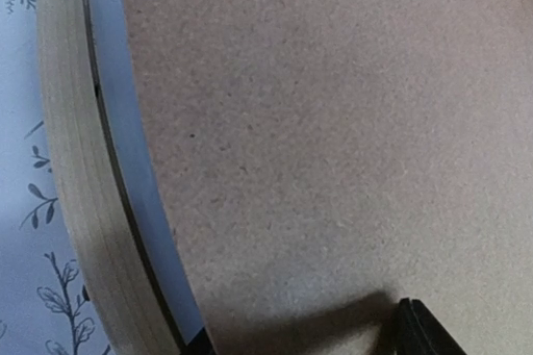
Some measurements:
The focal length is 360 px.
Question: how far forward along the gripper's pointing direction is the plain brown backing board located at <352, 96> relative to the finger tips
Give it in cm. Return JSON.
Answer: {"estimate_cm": 3.6}

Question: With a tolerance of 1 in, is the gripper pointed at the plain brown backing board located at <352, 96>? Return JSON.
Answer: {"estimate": false}

